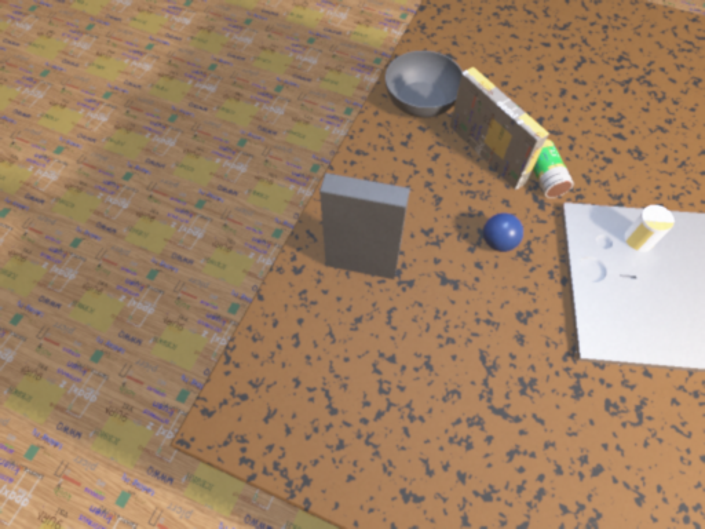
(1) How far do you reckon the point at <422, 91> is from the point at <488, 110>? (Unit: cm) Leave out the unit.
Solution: 13
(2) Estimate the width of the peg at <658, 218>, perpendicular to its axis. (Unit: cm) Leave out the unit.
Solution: 3
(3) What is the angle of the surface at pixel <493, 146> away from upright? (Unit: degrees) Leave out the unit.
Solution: 0
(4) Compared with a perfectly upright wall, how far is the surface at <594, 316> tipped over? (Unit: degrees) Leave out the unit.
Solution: 90
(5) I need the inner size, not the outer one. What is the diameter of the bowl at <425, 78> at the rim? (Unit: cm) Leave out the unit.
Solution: 10
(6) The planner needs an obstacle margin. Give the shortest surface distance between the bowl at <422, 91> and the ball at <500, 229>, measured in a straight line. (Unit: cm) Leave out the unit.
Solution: 16
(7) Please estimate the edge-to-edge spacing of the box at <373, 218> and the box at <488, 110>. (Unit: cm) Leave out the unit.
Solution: 17
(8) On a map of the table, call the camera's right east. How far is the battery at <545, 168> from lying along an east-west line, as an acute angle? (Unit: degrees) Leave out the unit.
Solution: 77
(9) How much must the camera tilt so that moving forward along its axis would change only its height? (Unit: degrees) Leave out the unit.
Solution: 28
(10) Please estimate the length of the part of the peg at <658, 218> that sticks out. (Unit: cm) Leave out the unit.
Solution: 4
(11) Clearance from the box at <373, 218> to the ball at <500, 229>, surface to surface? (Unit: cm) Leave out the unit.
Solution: 10
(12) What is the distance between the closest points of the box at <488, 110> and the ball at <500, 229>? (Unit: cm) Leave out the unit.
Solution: 6
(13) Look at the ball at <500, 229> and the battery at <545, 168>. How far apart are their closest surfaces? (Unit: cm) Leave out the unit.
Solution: 6
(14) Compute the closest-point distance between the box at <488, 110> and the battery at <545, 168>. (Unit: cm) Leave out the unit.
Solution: 1
